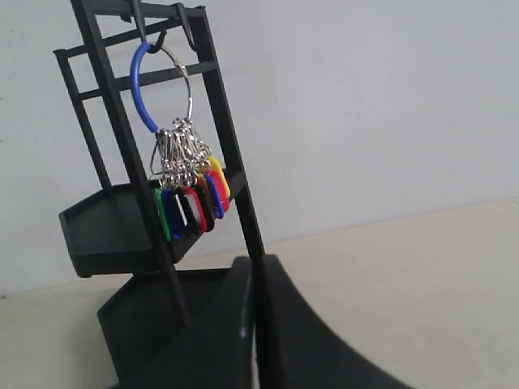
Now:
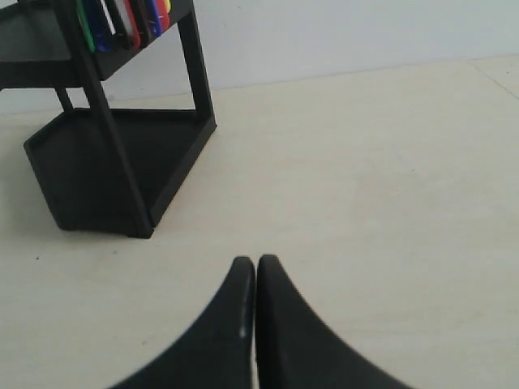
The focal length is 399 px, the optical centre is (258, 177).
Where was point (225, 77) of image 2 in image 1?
[276, 231]
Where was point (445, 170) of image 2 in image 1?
[514, 320]
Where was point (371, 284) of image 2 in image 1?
out of view
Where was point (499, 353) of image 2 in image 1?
out of view
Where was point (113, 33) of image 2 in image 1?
[185, 224]
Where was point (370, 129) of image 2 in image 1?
[426, 277]
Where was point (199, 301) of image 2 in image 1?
out of view
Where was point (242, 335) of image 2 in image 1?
on the gripper
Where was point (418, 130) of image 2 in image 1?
[476, 275]
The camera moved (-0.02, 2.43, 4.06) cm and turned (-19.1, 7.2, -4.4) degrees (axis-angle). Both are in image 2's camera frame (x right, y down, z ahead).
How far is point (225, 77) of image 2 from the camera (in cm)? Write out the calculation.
Match in image 1: (276, 231)
Lens distortion: small
With the camera's turn undone = (276, 231) rotated by (19.1, -7.2, 4.4) degrees = (226, 96)
Parallax in y = 96 - 77 = 19 px
Pixels from centre = 96 - 177 = -81 px
Depth = (focal length * move down - pixels from centre * move ahead) / parallax = (399 * 2.43 - (-81) * 4.06) / 19 = (969.57 - (-328.86)) / 19 = 1298.43 / 19 = 68.3 cm
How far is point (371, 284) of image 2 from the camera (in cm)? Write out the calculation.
Match in image 1: out of view, so can't triangulate
Estimated depth ~ 32.9 cm
